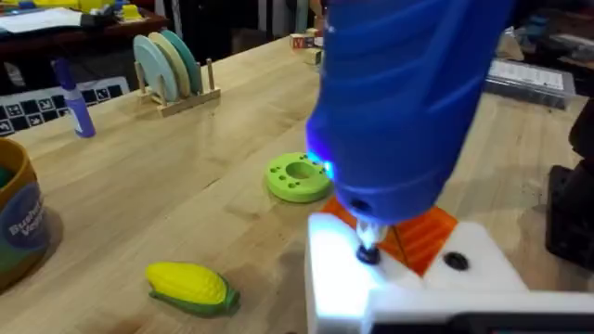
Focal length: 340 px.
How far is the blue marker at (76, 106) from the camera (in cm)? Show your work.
Actual size ~ 11.9 cm
Endpoints: (58, 57), (88, 137)
Size in the image = sqrt((88 - 58)**2 + (137 - 57)**2) = 85 px
Distance = focal length * actual size / size in the image = 340 * 11.9 / 85 = 47.6 cm
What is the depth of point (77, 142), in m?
0.509
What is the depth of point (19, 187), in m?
0.286
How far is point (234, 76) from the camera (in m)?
0.744
